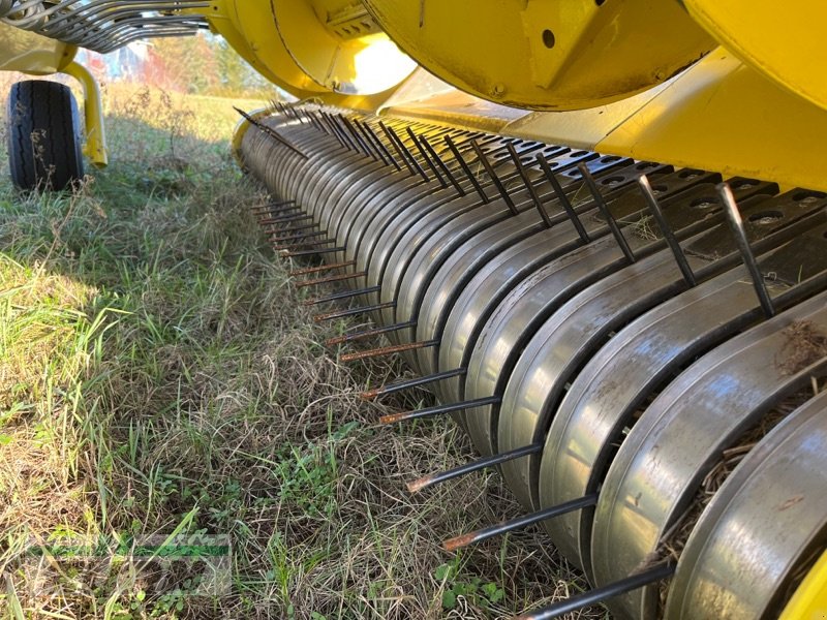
The maximum extent of the black rubber tire is roughly 1.4 ft.
From where the picture was taken, the black rubber tire is about 13.4 ft away.
